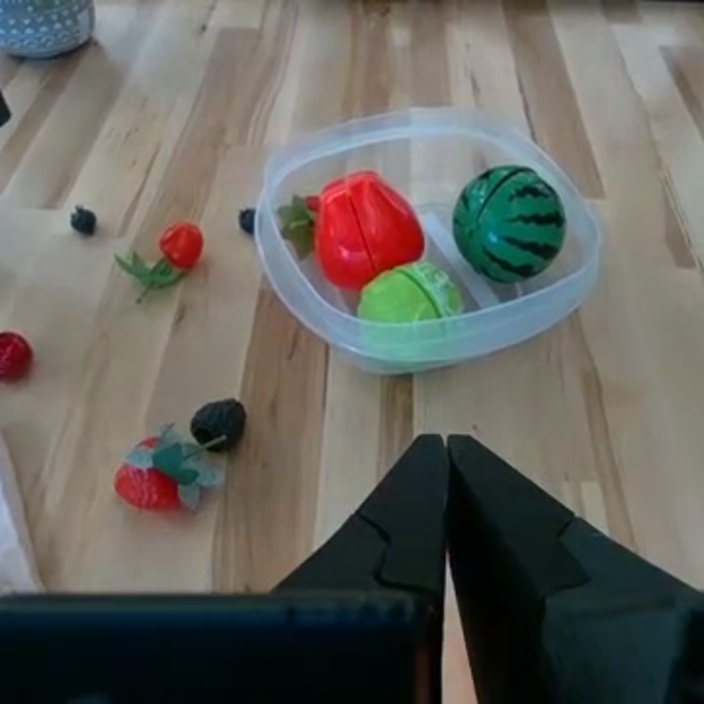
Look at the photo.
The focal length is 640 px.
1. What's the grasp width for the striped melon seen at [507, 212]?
Looks like 6.0 centimeters.
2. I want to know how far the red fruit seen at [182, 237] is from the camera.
That's 36.4 centimeters.
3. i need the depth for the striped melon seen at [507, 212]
About 31.9 centimeters.
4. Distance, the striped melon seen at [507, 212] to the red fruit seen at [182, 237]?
18.5 centimeters
